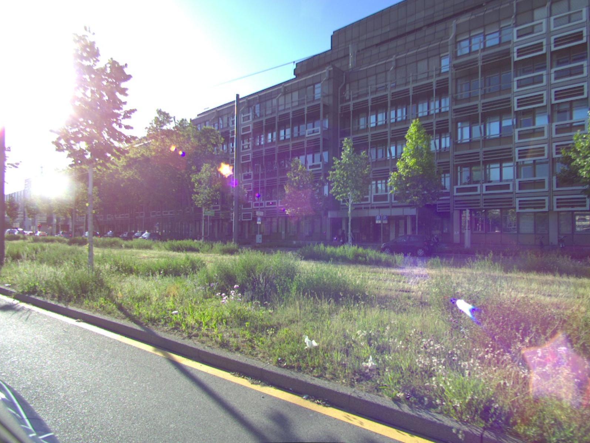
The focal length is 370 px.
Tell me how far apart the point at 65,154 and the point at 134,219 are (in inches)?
2530

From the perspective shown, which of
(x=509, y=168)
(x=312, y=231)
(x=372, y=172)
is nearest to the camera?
(x=372, y=172)

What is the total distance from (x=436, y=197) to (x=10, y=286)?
85.7 feet

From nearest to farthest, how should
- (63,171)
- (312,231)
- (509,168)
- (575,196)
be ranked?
1. (575,196)
2. (509,168)
3. (312,231)
4. (63,171)

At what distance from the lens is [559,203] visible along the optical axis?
2720 centimetres

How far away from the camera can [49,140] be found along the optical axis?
8.69 m

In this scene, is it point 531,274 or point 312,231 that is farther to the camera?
point 312,231

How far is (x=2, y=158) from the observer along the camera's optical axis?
14.7 metres

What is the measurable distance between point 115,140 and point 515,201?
98.0 feet

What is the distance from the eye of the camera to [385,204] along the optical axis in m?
40.1

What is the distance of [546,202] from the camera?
28.5 metres

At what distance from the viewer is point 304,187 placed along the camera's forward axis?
35.2 metres

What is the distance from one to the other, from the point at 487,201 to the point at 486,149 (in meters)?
4.41

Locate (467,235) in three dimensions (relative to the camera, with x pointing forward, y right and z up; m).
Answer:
(26.59, 12.65, -0.99)

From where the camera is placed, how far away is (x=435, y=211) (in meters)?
36.3

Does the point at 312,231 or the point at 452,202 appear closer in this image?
the point at 452,202

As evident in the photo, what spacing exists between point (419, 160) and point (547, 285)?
2167 cm

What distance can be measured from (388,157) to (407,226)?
25.2 ft

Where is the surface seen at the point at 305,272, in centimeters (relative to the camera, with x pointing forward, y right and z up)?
(753, 23, -100)

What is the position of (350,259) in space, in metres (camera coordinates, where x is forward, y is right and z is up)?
(15.27, 2.34, -1.54)

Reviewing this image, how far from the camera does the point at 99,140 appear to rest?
927cm

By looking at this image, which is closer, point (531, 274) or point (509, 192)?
point (531, 274)

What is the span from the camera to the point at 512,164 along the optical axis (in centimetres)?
2931
